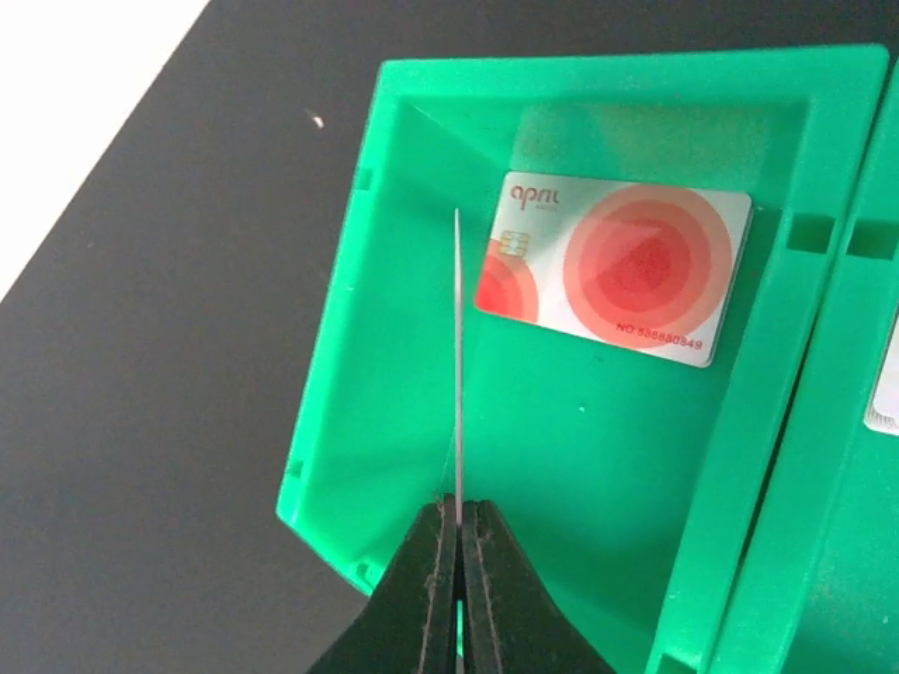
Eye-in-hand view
> Longest side of the card located at (625,266) — how long? Roughly is fine. Answer in a sentence.
I'd put the card located at (625,266) at 8 cm.
> For a 4.2 cm opening, is the card located at (625,266) narrow enough?
No.
> Say how far the green tray located at (620,459) is from the card located at (625,266). Roughly is fine. Tell me briefly.
7 cm or so.
